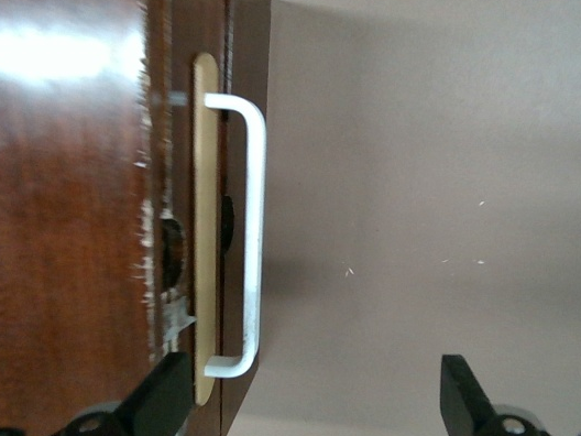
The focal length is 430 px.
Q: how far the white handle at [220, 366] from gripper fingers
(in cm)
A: About 11.3 cm straight-line.
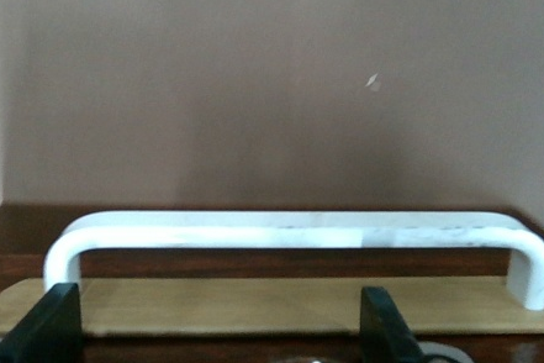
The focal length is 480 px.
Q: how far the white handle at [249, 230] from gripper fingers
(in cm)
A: About 3.5 cm straight-line.
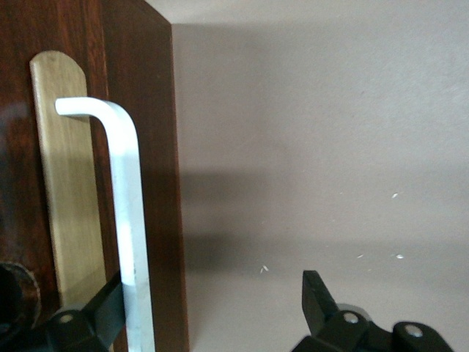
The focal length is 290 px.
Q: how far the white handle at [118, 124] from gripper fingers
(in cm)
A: About 10.4 cm straight-line.
